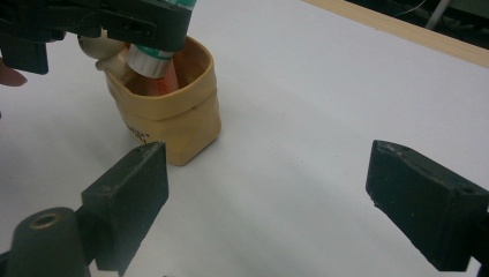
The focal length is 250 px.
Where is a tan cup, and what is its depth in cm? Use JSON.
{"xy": [175, 118], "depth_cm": 16.1}
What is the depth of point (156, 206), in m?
0.084
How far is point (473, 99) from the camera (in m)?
0.255
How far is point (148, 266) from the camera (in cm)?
15.9
